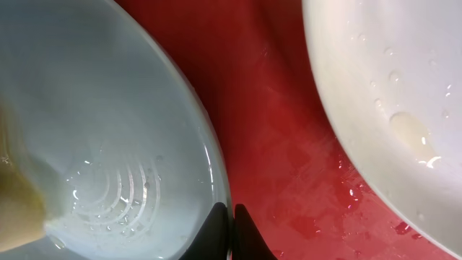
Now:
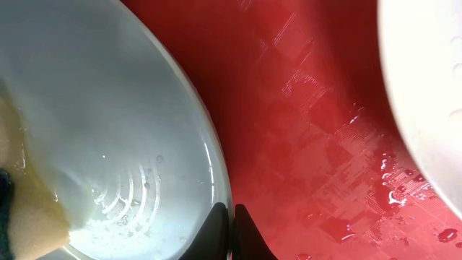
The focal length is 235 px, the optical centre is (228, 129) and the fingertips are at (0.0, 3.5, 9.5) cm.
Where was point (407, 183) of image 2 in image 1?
[363, 181]
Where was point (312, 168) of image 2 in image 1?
[276, 170]
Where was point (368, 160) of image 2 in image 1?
[326, 161]
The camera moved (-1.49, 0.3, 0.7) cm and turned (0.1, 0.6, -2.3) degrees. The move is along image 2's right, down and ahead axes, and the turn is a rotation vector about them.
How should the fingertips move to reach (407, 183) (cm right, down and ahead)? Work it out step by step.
Match in image 1: (363, 181)
Lens distortion: small
Without the rotation = (363, 181) rotated by (-0.1, -0.6, 2.3) degrees = (358, 186)
Parallax in x = 358 - 407 = -49 px
Pixels from centre = 358 - 228 = 130 px
Depth = (focal length · move right - pixels from centre · move ahead) / parallax = (235 · (-1.49) - 130 · 0.7) / (-49) = (-350.15 - 91) / (-49) = -441.15 / (-49) = 9.0 cm
Right of the camera = (x - centre x) · depth / focal length = (407 - 228) · 9.0 / 235 = 6.9 cm
Down from the camera = (y - centre y) · depth / focal length = (183 - 129) · 9.0 / 235 = 2.1 cm
Offset = (right, down, depth) - fingertips = (6.9, 2.1, 9.0) - (0.0, 3.5, 9.5) = (6.9, -1.4, -0.5) cm
Between the fingers? no
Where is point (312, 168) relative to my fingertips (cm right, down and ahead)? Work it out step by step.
Match in image 1: (276, 170)
Lens distortion: small
Without the rotation = (276, 170) rotated by (-0.1, -0.6, 2.3) degrees = (272, 172)
Parallax in x = 272 - 312 = -40 px
Pixels from centre = 272 - 228 = 44 px
Depth = (focal length · move right - pixels from centre · move ahead) / parallax = (235 · (-1.49) - 44 · 0.7) / (-40) = (-350.15 - 30.8) / (-40) = -380.95 / (-40) = 9.5 cm
Right of the camera = (x - centre x) · depth / focal length = (312 - 228) · 9.5 / 235 = 3.4 cm
Down from the camera = (y - centre y) · depth / focal length = (168 - 129) · 9.5 / 235 = 1.6 cm
Offset = (right, down, depth) - fingertips = (3.4, 1.6, 9.5) - (0.0, 3.5, 9.5) = (3.4, -1.9, 0.0) cm
Between the fingers? maybe
